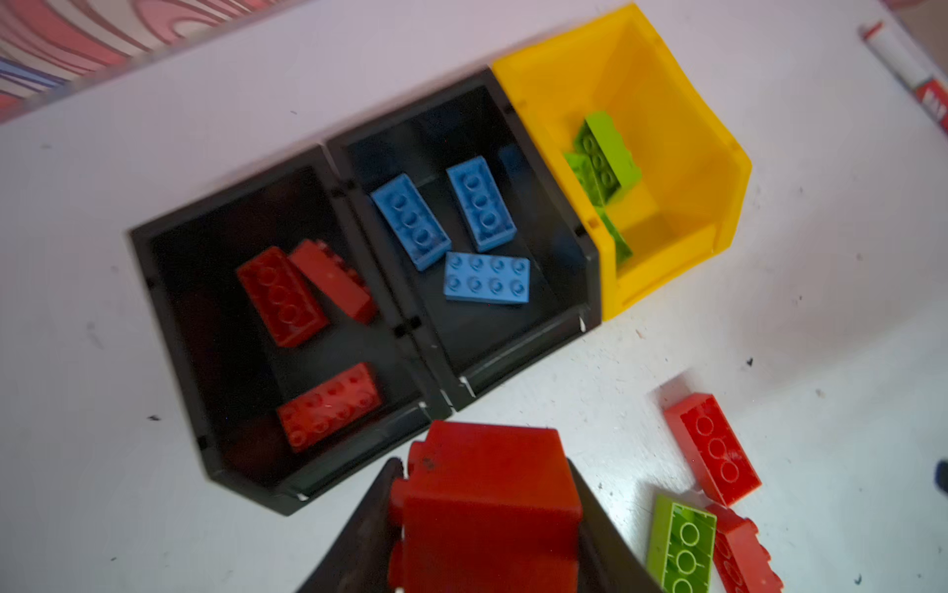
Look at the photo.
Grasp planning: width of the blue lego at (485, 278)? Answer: About 3.4 cm
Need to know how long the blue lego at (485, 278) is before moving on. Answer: About 6.4 cm
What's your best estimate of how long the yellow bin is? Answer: About 18.0 cm
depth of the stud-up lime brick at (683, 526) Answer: About 22.6 cm
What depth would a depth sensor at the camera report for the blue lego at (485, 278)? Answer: About 25.2 cm
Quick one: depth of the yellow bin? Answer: About 27.4 cm
